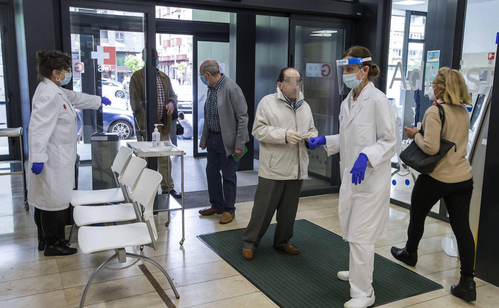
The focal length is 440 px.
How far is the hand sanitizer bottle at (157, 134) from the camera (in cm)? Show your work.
Edges: (156, 124), (156, 147)
Actual span: about 21.1 cm
Apparent span = 147 - 124 = 23 px
Distance = focal length * actual span / apparent span = 440 * 21.1 / 23 = 403.7 cm
